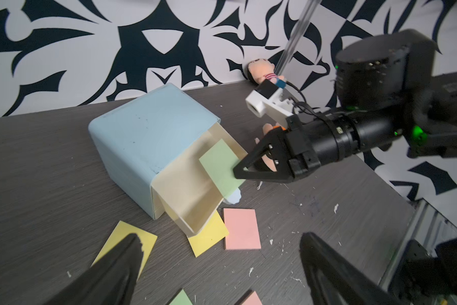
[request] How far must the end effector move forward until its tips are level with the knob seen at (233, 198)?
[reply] ~142 millimetres.
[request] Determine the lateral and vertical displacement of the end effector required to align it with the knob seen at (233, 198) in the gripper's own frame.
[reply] 26 millimetres right, 100 millimetres down.
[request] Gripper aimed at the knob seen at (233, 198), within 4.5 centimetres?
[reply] No.
